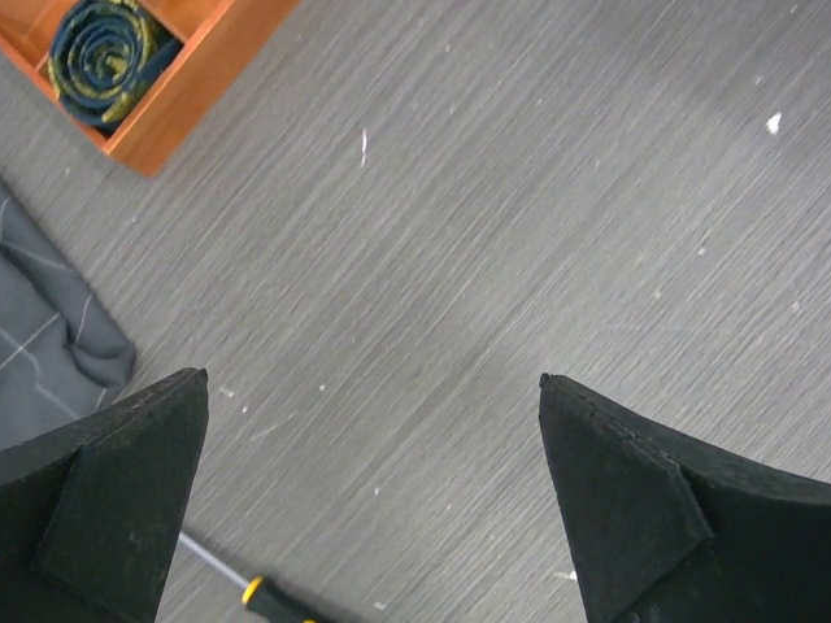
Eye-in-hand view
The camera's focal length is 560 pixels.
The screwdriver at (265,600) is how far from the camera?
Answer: It's about 340 mm away.
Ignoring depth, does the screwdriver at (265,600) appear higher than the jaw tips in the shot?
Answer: No.
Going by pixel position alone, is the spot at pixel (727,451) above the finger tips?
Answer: No.
